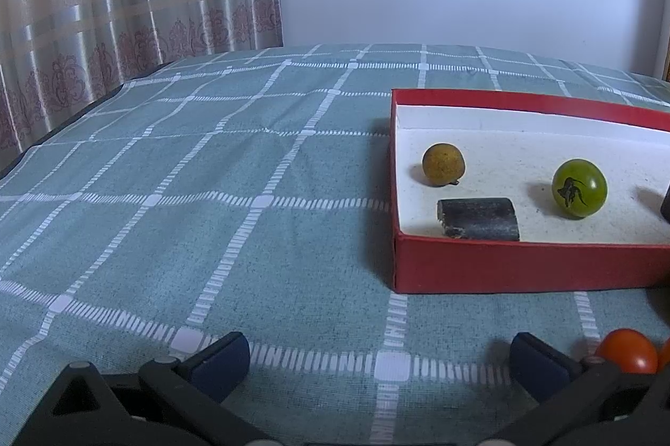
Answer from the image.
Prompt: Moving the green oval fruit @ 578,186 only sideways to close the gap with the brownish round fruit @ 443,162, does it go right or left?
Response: Left

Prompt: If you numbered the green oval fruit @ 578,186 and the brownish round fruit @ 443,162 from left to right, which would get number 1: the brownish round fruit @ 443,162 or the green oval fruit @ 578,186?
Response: The brownish round fruit

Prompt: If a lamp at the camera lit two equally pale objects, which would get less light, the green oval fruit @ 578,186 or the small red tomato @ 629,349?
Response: The green oval fruit

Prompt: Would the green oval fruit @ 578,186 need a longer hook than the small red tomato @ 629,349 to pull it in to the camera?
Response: Yes

